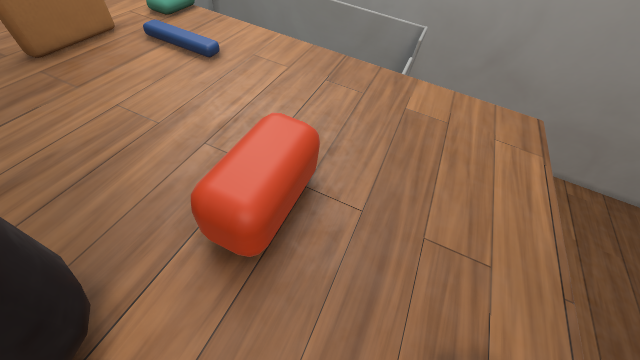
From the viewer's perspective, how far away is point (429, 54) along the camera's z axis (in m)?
1.62

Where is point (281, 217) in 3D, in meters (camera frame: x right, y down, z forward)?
(-0.064, 0.063, 0.457)

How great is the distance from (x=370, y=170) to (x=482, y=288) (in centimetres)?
31.4

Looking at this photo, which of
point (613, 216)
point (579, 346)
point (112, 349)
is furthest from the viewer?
point (613, 216)

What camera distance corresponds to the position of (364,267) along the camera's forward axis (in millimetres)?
487

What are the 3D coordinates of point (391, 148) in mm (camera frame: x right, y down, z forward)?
(181, -80, 692)

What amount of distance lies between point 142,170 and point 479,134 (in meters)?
0.85

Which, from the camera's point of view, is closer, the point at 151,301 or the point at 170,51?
the point at 151,301

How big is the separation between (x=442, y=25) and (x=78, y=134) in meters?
1.68

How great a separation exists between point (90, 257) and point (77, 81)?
53.5 centimetres

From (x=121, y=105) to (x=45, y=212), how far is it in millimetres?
309

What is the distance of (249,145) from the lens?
0.45 metres

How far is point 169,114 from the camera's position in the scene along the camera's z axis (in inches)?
26.57

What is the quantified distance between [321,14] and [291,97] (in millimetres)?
1012

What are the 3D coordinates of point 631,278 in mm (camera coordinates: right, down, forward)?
(1599, 506, 1403)

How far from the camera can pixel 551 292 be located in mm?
498

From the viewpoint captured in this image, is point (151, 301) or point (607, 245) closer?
point (151, 301)

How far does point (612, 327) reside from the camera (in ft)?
4.04

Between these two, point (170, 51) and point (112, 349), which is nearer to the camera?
point (112, 349)

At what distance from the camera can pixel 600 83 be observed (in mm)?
1390

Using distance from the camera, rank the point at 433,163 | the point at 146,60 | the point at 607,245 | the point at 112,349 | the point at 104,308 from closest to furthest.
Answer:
1. the point at 112,349
2. the point at 104,308
3. the point at 433,163
4. the point at 146,60
5. the point at 607,245

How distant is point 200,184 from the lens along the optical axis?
397mm

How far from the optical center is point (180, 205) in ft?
1.71
